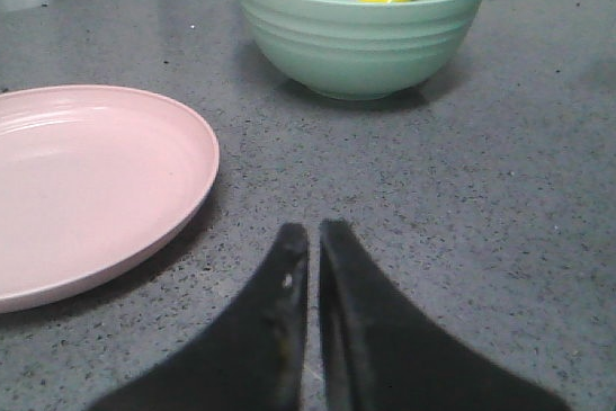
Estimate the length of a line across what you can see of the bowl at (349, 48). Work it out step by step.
True size ~ 16.2 cm
Edges: (247, 20), (472, 20)
Size in pixels = 472 - 247 = 225 px
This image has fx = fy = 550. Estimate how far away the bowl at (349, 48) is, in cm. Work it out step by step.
Depth = focal length * true size / size in pixels = 550 * 16.2 / 225 = 39.6 cm
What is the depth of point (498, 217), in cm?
32.7
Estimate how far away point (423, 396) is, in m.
0.05
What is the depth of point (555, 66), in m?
0.53
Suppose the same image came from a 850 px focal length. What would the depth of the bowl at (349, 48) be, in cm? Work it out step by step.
Depth = focal length * true size / size in pixels = 850 * 16.2 / 225 = 61.2 cm
